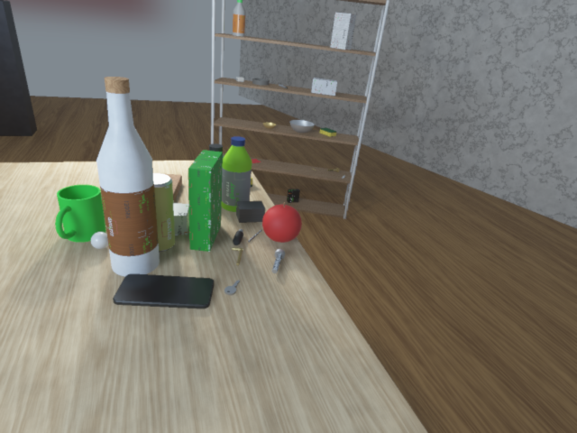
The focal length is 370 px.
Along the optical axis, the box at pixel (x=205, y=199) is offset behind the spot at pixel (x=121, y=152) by 12.4cm.
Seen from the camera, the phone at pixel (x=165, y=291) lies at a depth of 56.1cm.
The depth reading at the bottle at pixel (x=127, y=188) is 52.6cm.
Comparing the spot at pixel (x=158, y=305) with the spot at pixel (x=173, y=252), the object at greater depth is the spot at pixel (x=173, y=252).
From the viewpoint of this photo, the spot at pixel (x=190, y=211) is 64.4cm away.
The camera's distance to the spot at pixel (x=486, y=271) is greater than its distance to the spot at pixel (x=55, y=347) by 150.7cm.
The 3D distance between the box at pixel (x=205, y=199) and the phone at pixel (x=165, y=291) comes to 16.7cm.
